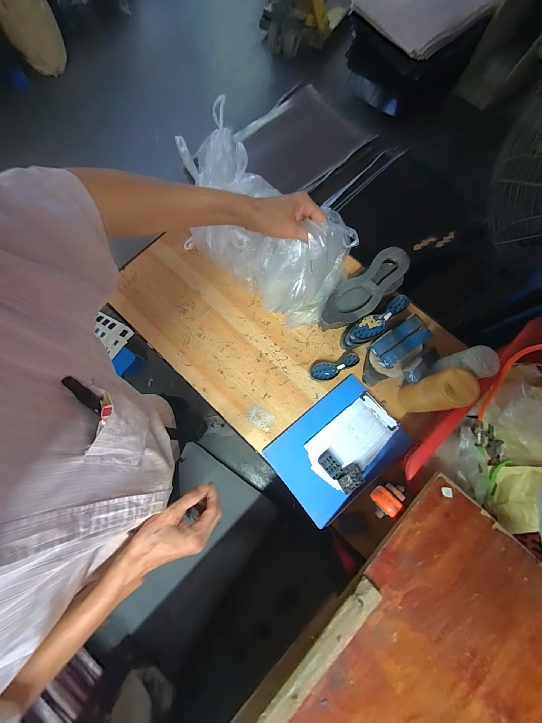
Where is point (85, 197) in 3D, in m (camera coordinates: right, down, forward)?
(-0.223, -0.196, 0.314)

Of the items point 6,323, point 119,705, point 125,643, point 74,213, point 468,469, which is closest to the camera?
point 6,323

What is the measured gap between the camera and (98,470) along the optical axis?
27.2 cm

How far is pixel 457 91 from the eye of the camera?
1.69 m

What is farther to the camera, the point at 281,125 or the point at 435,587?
the point at 281,125

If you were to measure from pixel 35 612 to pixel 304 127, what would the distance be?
1934 millimetres

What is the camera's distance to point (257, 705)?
1.286ft

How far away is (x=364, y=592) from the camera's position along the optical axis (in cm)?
40.2

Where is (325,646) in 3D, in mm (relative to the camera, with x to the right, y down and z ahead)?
(81, 422, 387)

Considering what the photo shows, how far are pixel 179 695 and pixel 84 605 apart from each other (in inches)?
48.45

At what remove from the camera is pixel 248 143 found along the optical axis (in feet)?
4.91

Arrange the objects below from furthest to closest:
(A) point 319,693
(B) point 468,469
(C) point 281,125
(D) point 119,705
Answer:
(C) point 281,125, (D) point 119,705, (B) point 468,469, (A) point 319,693

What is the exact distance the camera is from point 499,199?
1200mm

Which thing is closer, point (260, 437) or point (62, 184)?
point (62, 184)

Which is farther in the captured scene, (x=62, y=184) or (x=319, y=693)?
(x=319, y=693)

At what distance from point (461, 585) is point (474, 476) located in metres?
0.23

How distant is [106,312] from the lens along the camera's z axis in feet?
4.80

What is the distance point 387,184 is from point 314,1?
1.50 metres

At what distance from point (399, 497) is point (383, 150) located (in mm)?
1694

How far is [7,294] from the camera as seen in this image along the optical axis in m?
0.22

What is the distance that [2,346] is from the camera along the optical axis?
209mm

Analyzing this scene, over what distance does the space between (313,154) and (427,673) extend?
1.89 m

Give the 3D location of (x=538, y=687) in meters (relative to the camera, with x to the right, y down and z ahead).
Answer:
(0.395, 0.481, 0.386)
